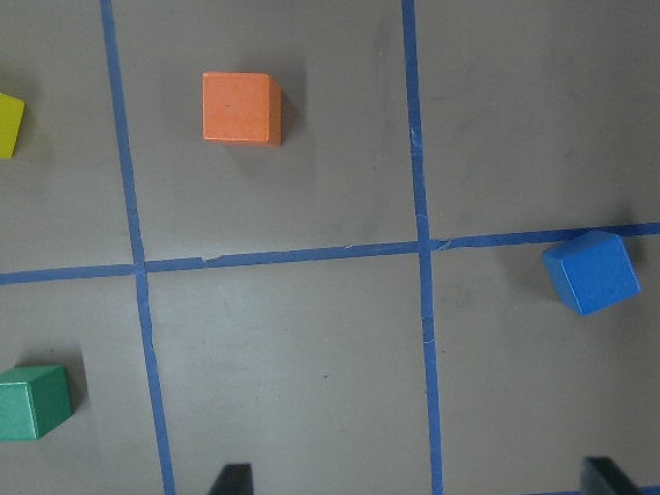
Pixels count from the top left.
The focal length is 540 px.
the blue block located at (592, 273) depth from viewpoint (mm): 409
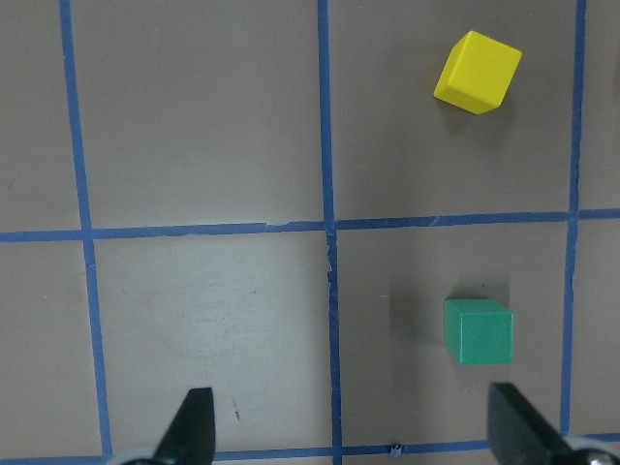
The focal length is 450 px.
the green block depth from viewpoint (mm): 410
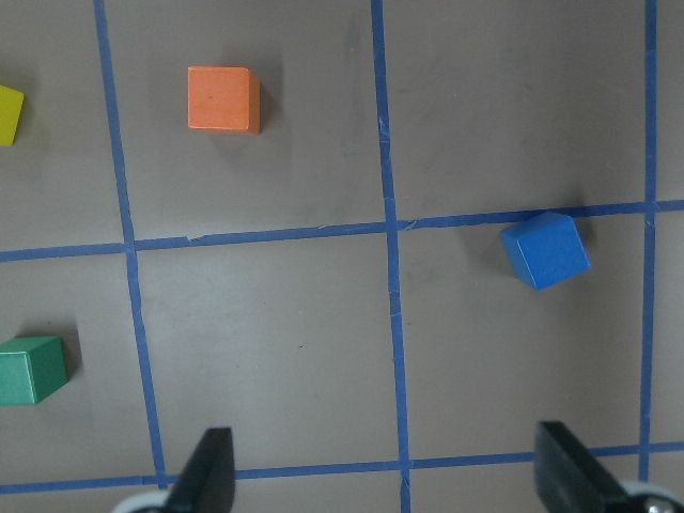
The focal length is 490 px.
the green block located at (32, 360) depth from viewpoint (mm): 436
